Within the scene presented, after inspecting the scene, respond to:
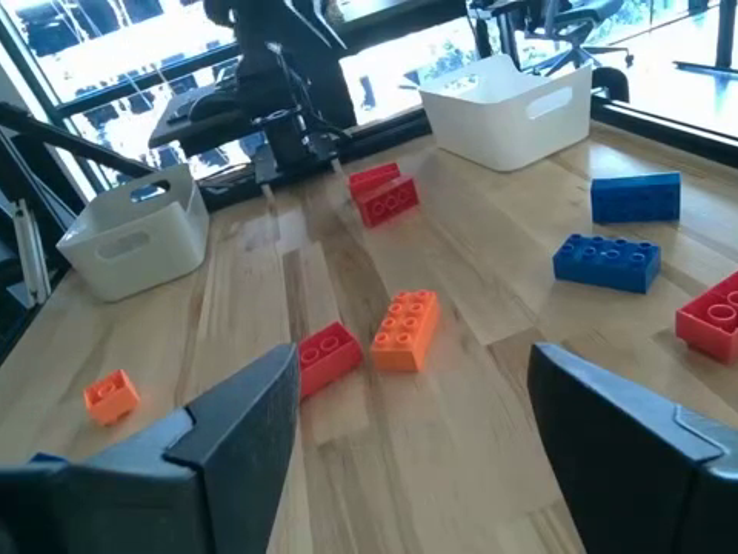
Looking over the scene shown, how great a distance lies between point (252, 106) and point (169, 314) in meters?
0.325

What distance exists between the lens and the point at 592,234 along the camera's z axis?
403 mm

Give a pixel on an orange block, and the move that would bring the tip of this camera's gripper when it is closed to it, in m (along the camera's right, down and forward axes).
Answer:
(406,330), offset (0.015, 0.018, 0.238)

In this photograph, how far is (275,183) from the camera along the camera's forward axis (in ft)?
2.360

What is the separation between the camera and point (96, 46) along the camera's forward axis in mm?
1714

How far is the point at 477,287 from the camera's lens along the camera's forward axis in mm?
391

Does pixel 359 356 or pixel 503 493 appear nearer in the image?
pixel 503 493

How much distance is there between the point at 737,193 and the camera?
392 millimetres

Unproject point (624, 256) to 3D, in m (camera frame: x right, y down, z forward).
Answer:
(0.175, -0.014, 0.337)

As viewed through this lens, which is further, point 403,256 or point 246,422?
point 403,256

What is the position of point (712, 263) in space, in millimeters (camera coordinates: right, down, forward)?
(236, -9, 336)

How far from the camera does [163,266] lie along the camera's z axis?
1.822 ft

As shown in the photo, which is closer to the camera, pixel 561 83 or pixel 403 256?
pixel 403 256

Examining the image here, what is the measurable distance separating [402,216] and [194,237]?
0.242 m

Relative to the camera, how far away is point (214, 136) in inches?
39.89

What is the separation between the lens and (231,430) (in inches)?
2.65

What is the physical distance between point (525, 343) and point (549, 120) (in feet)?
1.007
